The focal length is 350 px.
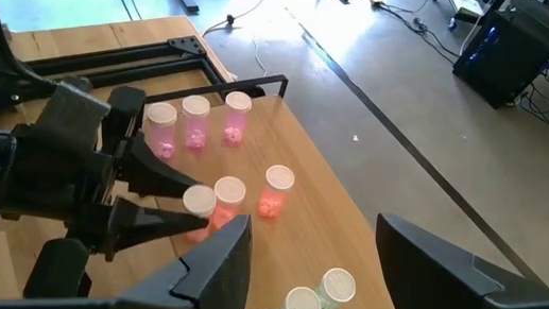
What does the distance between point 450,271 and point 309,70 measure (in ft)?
7.147

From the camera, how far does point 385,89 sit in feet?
7.307

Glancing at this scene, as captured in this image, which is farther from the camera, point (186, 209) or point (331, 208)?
point (331, 208)

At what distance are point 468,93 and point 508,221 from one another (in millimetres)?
1038

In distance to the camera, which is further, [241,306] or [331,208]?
[331,208]

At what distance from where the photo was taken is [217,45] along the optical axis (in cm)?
212.2

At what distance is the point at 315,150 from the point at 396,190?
4.733ft

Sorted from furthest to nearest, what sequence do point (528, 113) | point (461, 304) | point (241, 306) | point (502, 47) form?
1. point (528, 113)
2. point (502, 47)
3. point (241, 306)
4. point (461, 304)

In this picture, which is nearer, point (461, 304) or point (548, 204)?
point (461, 304)

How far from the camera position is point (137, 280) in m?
0.420

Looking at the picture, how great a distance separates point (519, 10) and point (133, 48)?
255.9 cm

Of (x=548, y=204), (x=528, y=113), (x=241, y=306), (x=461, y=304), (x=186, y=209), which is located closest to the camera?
(x=461, y=304)

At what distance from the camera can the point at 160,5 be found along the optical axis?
7.344 feet

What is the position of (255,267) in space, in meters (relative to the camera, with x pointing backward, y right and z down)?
(-0.314, -0.017, 0.104)

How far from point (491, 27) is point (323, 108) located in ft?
4.327

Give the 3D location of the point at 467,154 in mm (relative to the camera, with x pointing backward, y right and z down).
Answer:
(-2025, 1164, 0)

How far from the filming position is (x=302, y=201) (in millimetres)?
370

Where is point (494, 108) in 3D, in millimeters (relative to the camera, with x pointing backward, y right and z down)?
(-2392, 1563, -325)

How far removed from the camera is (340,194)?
15.15 inches

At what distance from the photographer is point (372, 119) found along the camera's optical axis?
2.019 meters

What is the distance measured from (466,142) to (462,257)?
2328 mm

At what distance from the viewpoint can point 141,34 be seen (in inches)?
27.90

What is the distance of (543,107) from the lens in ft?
8.317
